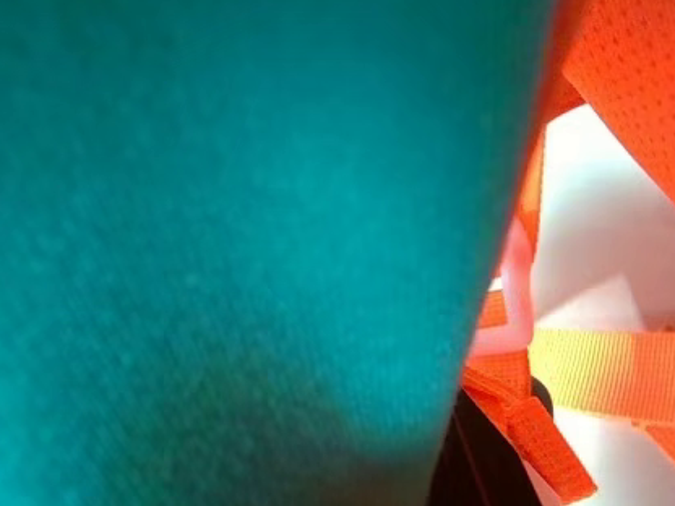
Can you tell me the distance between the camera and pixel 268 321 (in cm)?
5.5

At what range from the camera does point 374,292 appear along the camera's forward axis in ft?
0.194

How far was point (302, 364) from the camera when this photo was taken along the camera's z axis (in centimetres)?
5.6

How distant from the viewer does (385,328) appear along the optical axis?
0.060 metres

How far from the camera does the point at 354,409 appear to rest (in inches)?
2.34
